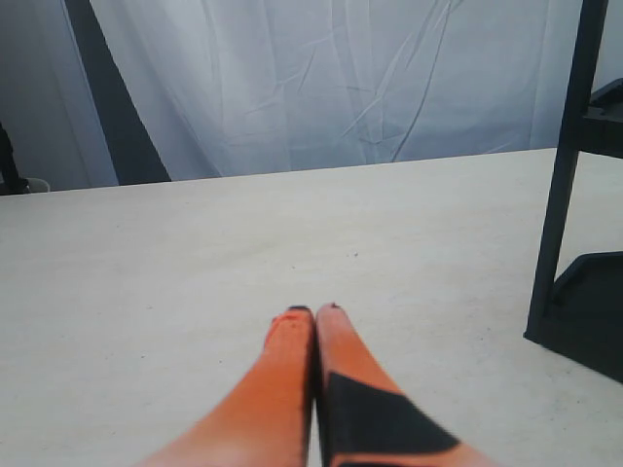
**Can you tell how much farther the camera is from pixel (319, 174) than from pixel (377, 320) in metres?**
approx. 0.288 m

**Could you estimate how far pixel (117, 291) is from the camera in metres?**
approx. 0.478 m

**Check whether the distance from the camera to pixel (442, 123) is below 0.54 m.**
no

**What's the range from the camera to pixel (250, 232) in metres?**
approx. 0.565 m

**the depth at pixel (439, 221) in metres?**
approx. 0.551 m

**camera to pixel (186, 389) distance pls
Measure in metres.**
approx. 0.363 m

